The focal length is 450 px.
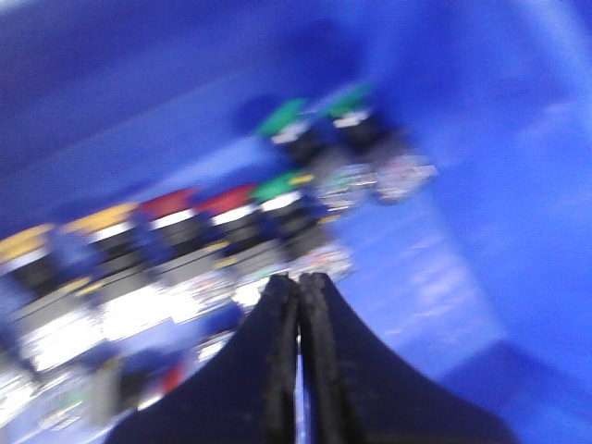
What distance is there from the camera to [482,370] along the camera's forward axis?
0.325 m

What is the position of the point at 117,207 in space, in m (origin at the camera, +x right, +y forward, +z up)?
(-0.104, 0.264, -0.004)

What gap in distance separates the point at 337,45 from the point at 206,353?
0.223 meters

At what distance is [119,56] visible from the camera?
0.212 meters

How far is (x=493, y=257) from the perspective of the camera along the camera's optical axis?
11.93 inches

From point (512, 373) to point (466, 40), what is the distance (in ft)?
0.749

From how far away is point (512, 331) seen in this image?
0.328 metres

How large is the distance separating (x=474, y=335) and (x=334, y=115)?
0.188 m

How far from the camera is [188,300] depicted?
276 mm

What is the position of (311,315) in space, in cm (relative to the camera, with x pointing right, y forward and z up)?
(0.3, 9.9, -2.5)

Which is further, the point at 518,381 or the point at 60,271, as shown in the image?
the point at 518,381

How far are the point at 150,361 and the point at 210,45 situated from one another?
192 mm

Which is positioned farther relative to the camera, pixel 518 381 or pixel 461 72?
pixel 518 381

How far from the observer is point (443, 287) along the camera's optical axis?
1.070 feet

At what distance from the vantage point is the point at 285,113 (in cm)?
28.7

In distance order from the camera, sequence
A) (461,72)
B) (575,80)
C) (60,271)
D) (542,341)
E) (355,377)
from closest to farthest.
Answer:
(355,377), (575,80), (461,72), (60,271), (542,341)

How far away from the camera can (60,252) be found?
267 mm

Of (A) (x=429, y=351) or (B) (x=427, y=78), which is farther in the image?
(A) (x=429, y=351)

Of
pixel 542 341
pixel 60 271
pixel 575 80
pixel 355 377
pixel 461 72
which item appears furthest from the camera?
pixel 542 341

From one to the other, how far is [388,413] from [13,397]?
0.887 feet

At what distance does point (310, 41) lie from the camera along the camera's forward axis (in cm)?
31.3

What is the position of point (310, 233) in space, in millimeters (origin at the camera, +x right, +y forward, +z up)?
(9, 288, -20)

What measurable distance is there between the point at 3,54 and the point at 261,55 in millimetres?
162
